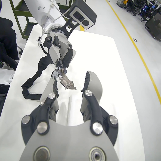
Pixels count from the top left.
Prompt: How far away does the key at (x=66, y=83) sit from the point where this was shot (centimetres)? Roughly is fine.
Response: Approx. 14 centimetres

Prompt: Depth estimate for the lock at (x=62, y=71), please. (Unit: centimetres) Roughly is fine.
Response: Approx. 15 centimetres

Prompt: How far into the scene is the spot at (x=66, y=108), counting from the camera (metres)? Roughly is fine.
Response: Approx. 0.30 metres

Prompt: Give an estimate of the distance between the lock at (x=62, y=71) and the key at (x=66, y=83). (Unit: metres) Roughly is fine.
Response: Approx. 0.03 metres

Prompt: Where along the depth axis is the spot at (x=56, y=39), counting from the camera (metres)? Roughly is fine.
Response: Approx. 0.17 metres

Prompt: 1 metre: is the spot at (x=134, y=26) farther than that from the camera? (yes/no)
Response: Yes

